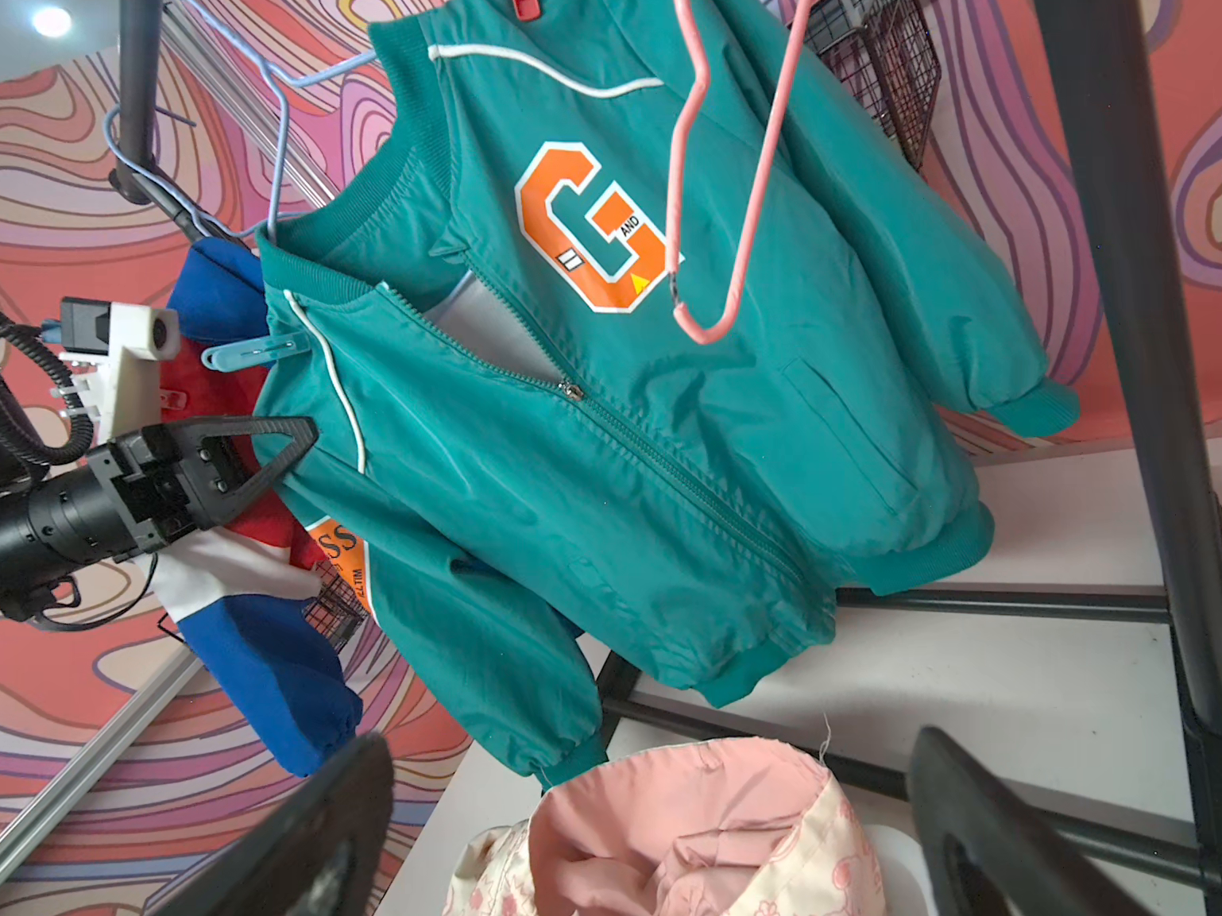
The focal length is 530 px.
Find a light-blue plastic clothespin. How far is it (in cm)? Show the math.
Pixel: (252, 354)
Endpoints: (203, 364), (308, 343)
Span in the image = √((308 - 203)² + (364 - 343)²) = 107 px
Actual span ≈ 7.5 cm
Distance from the camera = focal length · actual span / span in the image = 530 · 7.5 / 107 = 37.1 cm
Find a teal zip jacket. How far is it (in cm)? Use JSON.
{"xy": [659, 474], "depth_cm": 39.0}
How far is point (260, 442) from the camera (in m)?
0.375
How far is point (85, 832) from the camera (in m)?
0.587
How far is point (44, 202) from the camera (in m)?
0.632
